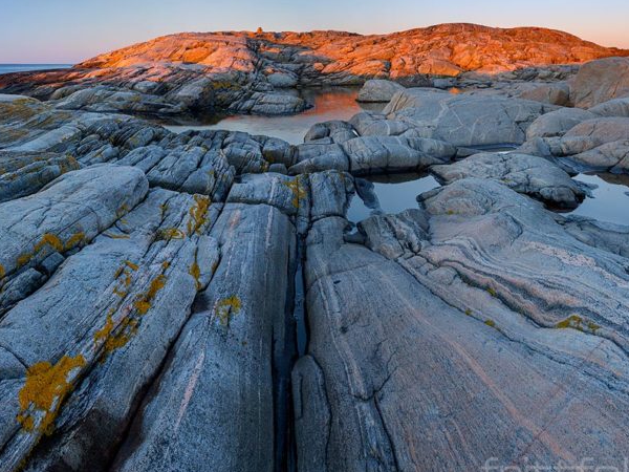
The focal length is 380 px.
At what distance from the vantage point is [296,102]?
5394 centimetres

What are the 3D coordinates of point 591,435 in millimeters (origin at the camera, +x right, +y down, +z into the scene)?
(3778, 2846, 6545)

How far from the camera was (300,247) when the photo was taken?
15037mm

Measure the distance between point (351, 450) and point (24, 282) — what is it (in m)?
7.78

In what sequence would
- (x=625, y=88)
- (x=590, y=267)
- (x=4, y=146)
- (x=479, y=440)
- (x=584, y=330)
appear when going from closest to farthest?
(x=479, y=440), (x=584, y=330), (x=590, y=267), (x=4, y=146), (x=625, y=88)

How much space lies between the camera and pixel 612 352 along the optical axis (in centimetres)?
778

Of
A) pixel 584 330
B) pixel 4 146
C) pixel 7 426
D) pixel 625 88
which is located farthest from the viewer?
pixel 625 88

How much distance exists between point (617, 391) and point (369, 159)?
20.0m

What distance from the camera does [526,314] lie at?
954cm

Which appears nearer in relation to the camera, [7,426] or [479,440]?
[7,426]

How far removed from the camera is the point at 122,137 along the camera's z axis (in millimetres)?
21614

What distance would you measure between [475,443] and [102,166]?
47.0 feet

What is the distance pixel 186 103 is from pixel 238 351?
51.2 meters

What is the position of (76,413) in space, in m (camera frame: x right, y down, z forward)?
(-3.99, 2.93, 5.70)

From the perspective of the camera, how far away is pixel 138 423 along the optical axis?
6.16 meters

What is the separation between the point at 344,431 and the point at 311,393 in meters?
1.20

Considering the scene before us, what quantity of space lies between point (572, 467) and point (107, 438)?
6.86 metres

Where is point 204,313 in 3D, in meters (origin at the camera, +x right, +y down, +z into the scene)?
(-2.80, 1.85, 8.93)

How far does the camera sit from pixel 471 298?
10.3 m

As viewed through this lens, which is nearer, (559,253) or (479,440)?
(479,440)

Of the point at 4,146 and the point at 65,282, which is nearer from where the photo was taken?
the point at 65,282

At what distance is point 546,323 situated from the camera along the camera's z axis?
913 centimetres

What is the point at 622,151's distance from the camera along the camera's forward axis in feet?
87.3
